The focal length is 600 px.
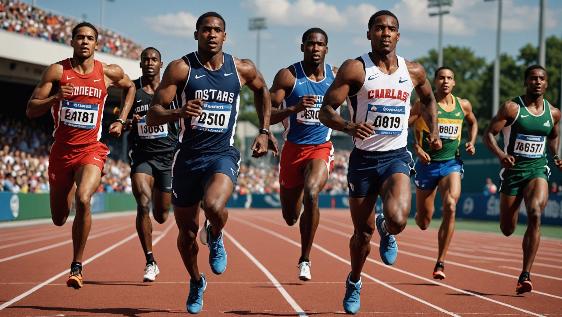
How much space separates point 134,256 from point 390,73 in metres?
6.92

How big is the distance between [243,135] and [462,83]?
2743 cm

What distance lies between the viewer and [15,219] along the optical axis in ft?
62.6

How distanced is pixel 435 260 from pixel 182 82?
6.80 metres

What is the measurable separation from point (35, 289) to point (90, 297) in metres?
0.89

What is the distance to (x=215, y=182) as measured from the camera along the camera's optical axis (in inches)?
198

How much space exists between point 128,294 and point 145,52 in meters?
3.13

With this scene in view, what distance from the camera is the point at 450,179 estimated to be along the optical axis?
26.5 ft

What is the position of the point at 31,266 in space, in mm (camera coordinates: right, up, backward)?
(-3709, -1608, -8939)

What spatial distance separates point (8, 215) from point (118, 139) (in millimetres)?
21998

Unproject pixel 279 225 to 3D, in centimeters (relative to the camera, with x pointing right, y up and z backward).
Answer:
(-7, -241, -2173)

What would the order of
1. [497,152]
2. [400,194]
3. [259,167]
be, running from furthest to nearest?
[259,167] > [497,152] > [400,194]

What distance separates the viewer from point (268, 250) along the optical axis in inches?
471

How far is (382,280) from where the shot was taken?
25.1ft

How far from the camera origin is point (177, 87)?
5208mm

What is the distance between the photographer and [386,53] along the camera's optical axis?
5.21 metres

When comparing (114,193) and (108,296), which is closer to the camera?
(108,296)

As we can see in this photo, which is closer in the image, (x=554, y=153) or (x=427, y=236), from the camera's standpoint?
(x=554, y=153)

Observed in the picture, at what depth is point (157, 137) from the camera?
7.72 m

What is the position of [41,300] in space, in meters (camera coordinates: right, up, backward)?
(-2.35, -1.40, -5.89)

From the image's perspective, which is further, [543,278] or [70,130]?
[543,278]

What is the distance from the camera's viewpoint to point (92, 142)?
6.38m

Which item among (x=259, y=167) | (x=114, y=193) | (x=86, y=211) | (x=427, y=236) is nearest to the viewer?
(x=86, y=211)
